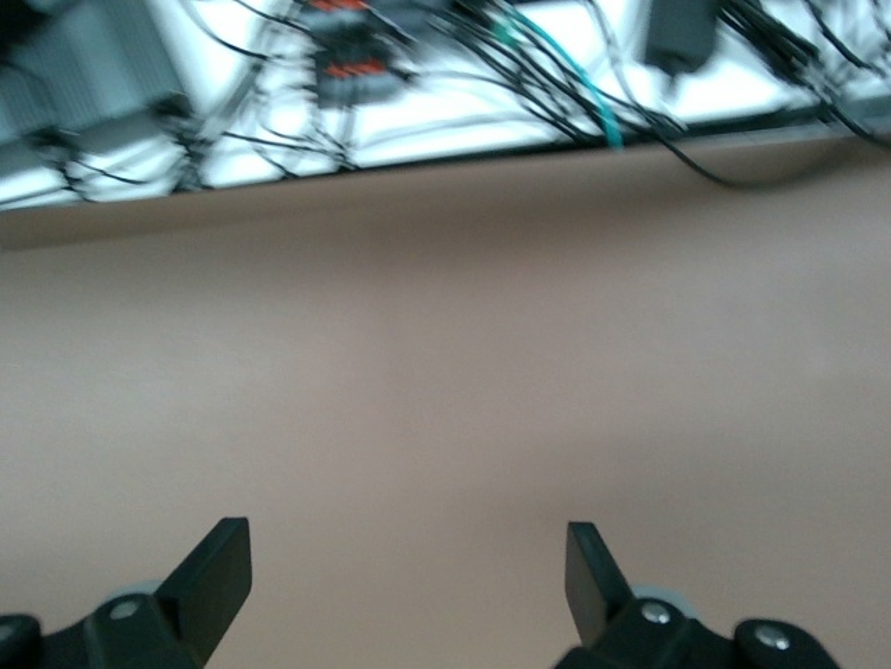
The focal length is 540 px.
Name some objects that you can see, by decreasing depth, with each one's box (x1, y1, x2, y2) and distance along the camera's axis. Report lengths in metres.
1. black cable: [814, 89, 891, 151]; 0.553 m
2. black cable: [803, 0, 883, 74]; 0.550 m
3. black cable: [586, 0, 834, 190]; 0.543 m
4. teal cable: [508, 8, 624, 151]; 0.539 m
5. black power adapter: [645, 0, 724, 78]; 0.534 m

